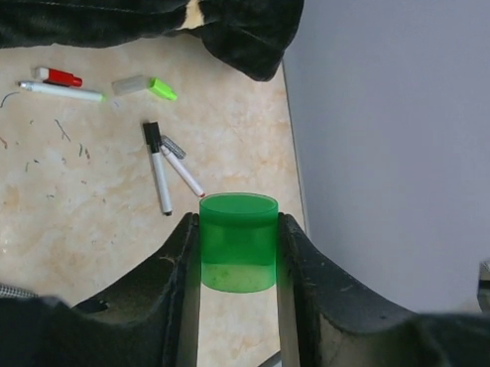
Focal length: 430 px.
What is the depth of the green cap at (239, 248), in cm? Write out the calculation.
Real span ≈ 3.2 cm
Endpoints: (239, 192), (239, 293)
Apparent span = 293 − 192 = 101 px
Depth = focal length × real span / apparent span = 430 × 3.2 / 101 = 13.6 cm
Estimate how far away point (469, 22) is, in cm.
56.5
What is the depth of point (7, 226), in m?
0.358
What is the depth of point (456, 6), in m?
0.573
